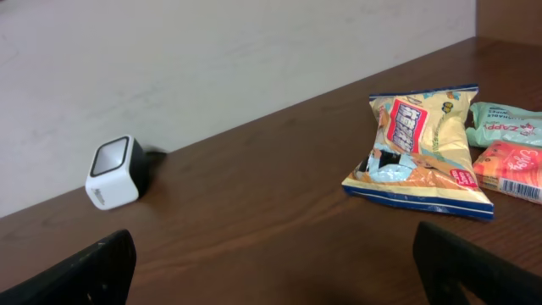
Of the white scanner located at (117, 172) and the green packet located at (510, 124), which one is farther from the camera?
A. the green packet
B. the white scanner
B

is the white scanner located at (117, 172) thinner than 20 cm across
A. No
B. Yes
B

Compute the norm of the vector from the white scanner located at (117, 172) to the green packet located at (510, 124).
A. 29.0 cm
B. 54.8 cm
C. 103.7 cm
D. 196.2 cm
B

